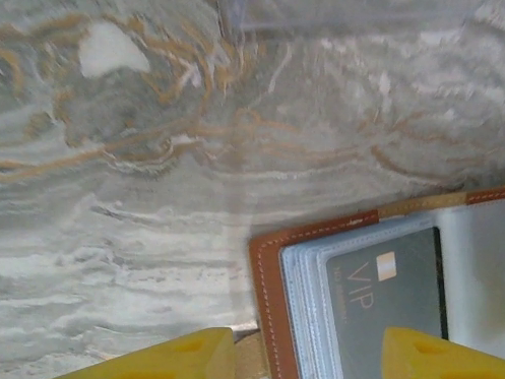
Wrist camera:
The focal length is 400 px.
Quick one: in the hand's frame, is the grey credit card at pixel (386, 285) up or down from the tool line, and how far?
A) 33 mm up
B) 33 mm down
B
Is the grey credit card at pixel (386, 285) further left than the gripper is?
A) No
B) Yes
A
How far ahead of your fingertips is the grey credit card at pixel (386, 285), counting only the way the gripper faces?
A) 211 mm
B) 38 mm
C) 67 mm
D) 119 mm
C
